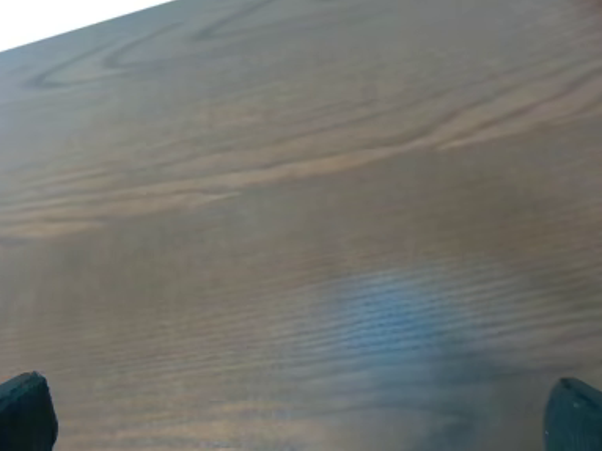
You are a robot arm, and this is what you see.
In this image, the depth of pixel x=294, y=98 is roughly 42.3 cm.
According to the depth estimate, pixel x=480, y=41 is 41.1 cm from the camera.
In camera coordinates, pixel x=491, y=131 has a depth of 34.7 cm.
